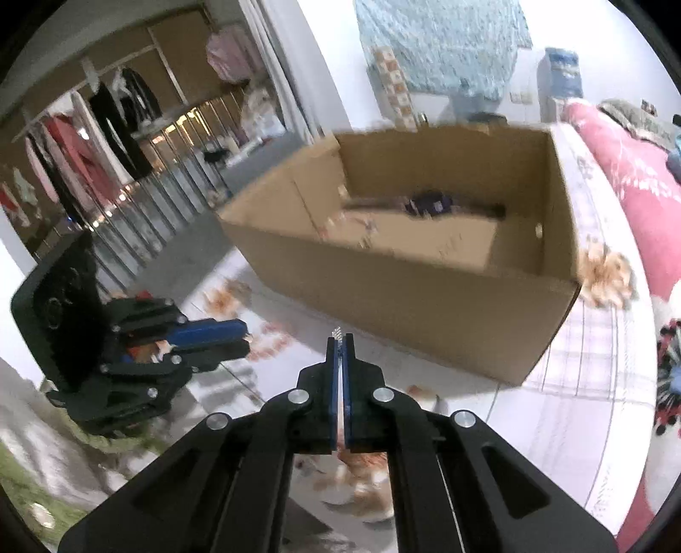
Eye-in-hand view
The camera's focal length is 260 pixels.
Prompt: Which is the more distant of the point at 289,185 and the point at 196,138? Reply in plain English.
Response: The point at 196,138 is farther.

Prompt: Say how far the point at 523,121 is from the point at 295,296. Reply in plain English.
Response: Around 215.7 cm, point to point.

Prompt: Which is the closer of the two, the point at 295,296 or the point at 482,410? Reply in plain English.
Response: The point at 482,410, it seems.

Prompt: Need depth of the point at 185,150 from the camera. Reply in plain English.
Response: Maybe 200.4 cm.

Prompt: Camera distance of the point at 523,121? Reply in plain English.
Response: Looks like 131.4 cm.

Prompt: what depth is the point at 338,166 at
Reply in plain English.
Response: It's about 36.8 cm away.

